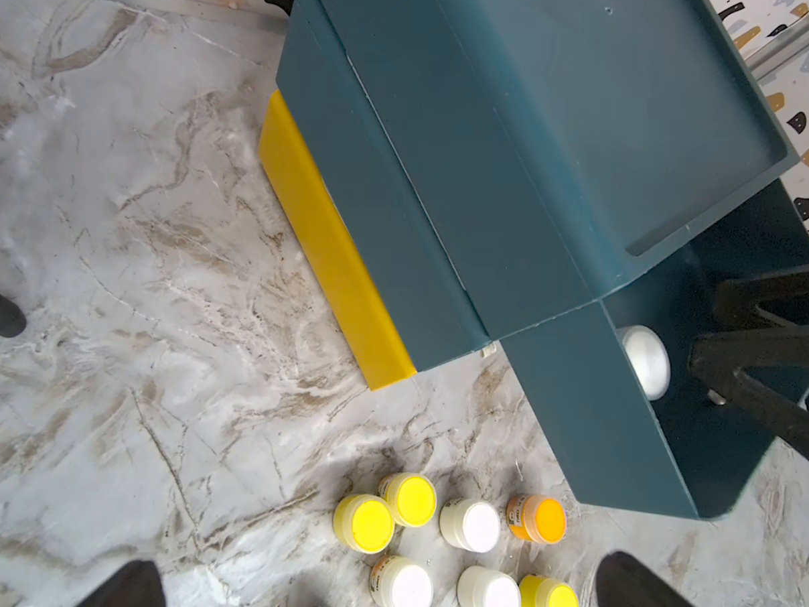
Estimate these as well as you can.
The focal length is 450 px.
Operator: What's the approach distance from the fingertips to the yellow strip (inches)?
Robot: 9.4 in.
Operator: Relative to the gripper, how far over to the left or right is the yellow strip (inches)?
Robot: 1.2 in to the left.
